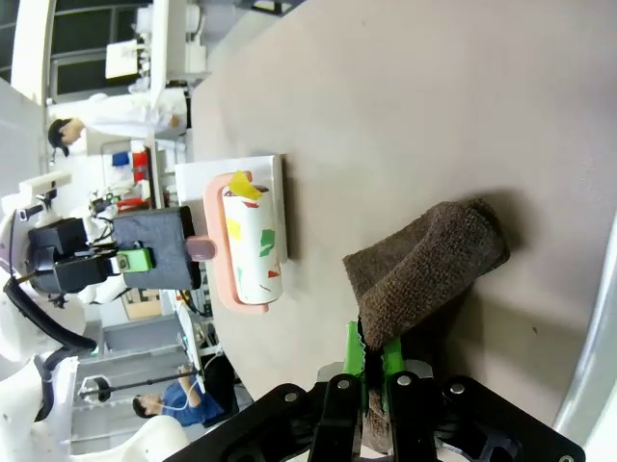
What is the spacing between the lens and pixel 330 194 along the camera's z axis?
26.7cm

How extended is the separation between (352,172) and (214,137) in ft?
1.267

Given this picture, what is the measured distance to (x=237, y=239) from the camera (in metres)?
0.294

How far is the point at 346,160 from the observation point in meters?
0.241

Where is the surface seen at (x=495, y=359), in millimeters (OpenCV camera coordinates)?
(96, 59, 151)

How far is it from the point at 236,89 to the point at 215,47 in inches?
139.67

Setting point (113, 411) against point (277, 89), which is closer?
point (277, 89)

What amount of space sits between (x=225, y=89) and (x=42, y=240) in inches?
12.55

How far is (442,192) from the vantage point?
0.170 meters

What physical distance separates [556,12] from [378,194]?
151 millimetres

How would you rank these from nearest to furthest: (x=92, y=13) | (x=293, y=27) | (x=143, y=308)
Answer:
(x=293, y=27), (x=143, y=308), (x=92, y=13)

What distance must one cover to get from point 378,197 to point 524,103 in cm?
11.3

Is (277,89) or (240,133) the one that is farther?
(240,133)

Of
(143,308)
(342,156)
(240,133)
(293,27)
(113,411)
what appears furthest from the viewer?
(113,411)

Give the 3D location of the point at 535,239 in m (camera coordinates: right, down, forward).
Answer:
(0.098, -0.001, 0.126)

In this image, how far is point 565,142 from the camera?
10.6 centimetres

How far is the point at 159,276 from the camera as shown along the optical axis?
327 millimetres

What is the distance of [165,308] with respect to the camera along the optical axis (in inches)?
113.96

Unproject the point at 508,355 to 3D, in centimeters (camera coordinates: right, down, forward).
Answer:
(9.9, 5.5, 14.4)

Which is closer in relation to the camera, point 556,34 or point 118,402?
point 556,34

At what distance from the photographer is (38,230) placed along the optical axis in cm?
31.9

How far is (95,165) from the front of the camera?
4875 millimetres

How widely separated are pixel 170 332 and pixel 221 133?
5.483 meters
